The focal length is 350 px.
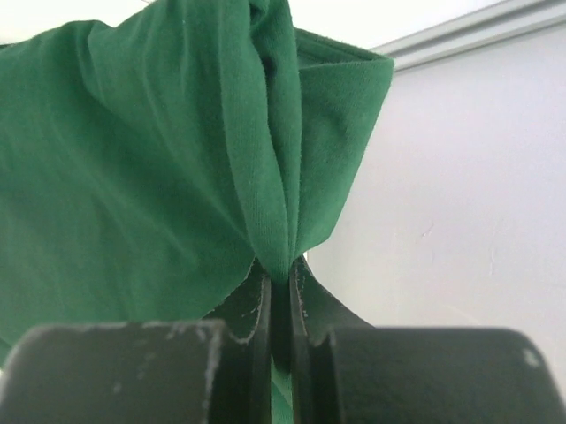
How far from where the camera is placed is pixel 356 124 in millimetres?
137

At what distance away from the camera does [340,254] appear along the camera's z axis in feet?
1.55

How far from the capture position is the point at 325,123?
135 mm

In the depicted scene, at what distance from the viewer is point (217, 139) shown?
0.14 metres

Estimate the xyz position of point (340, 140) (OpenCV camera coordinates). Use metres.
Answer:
(0.024, -0.031, 0.136)

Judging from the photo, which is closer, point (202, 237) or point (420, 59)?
point (202, 237)

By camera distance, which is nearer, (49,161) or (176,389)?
(176,389)

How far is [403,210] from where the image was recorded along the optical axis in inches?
16.09

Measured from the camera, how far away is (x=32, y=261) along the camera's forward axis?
203 millimetres

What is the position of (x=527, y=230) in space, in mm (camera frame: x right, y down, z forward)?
(237, 13, 326)

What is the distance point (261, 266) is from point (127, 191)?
0.09 meters

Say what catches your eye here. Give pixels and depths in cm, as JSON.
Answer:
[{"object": "dark green t-shirt", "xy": [133, 177], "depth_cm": 16.5}]

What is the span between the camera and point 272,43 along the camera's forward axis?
4.76 inches

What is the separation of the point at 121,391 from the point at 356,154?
12.7 cm

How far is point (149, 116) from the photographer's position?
15.6 cm

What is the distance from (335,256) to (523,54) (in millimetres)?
304

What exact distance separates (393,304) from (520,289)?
136 millimetres

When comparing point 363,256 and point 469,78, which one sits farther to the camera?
point 363,256
